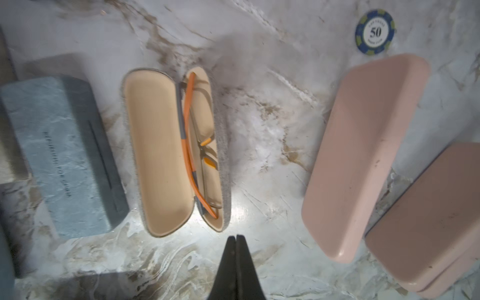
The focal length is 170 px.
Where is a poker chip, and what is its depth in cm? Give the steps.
Position in the image: (375, 31)
Endpoints: (357, 23), (391, 40)
Apparent size = √((391 − 357)² + (40 − 23)²) = 38 px
Actual size ≈ 4.1 cm
Distance = focal length × actual size ÷ apparent size = 170 × 4.1 ÷ 38 = 18.3 cm
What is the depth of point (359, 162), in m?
0.135
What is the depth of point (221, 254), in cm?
23.7
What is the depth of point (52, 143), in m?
0.170
